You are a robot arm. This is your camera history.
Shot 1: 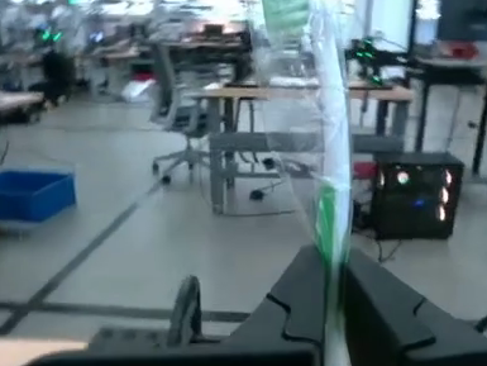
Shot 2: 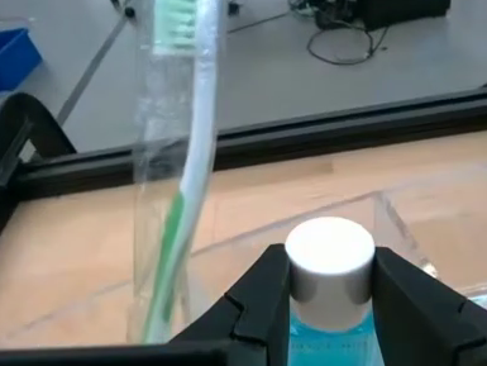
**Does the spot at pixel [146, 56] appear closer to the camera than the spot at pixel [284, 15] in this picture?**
yes

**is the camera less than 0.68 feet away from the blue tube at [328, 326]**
yes

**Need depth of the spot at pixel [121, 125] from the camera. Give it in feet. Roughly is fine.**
~7 feet

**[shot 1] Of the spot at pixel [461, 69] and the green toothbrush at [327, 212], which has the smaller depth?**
the green toothbrush at [327, 212]

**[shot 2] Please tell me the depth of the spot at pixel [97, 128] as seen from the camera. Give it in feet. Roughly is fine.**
~7 feet

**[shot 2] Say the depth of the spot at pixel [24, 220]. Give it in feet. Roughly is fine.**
~1 foot

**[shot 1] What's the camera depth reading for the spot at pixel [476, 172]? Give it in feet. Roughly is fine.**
~10 feet

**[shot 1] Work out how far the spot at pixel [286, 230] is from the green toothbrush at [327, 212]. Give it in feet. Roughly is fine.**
~8 feet

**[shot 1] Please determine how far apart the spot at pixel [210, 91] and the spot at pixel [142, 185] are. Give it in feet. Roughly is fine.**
~4 feet

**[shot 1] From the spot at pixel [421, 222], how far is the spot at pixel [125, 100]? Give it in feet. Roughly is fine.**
~15 feet

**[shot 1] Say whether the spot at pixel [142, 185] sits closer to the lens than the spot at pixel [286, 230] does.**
no

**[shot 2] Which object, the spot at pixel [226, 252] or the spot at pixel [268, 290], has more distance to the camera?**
the spot at pixel [226, 252]

